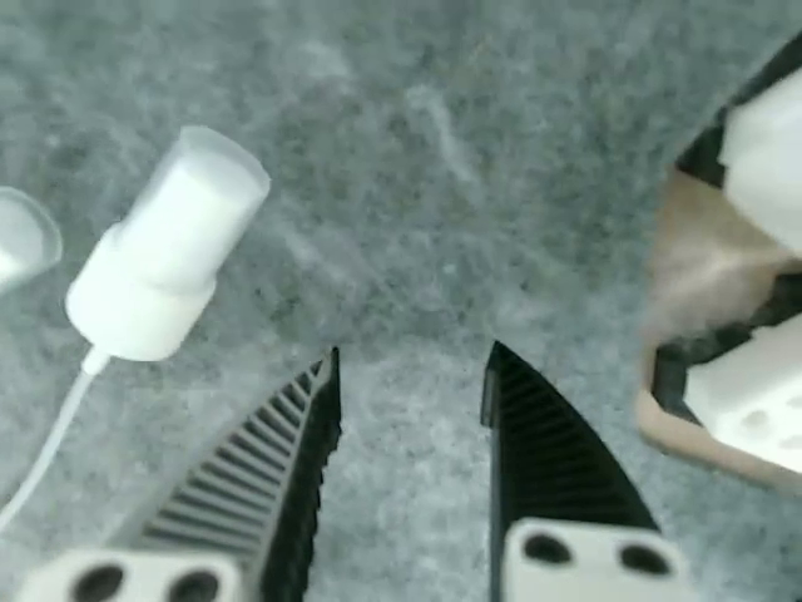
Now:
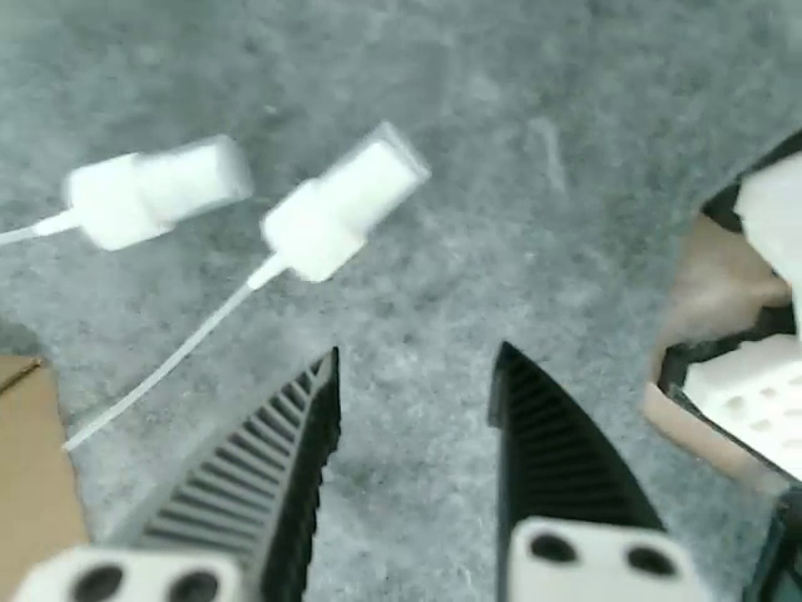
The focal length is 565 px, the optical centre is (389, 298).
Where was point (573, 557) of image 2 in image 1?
on the gripper
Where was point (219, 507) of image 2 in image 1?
on the gripper
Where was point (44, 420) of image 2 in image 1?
out of view
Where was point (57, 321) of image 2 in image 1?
out of view
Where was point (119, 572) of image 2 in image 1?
on the gripper
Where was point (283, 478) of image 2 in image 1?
on the gripper
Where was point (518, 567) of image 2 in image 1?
on the gripper
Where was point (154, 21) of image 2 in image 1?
out of view
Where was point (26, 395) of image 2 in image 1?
out of view
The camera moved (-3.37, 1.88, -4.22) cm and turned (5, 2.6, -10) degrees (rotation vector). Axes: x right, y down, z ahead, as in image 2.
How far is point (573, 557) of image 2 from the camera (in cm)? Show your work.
Match in image 1: it moves with the camera, so can't triangulate
Depth by eye ≈ 7.3 cm
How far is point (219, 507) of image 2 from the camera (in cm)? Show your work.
Match in image 1: it moves with the camera, so can't triangulate
Depth by eye ≈ 8.7 cm
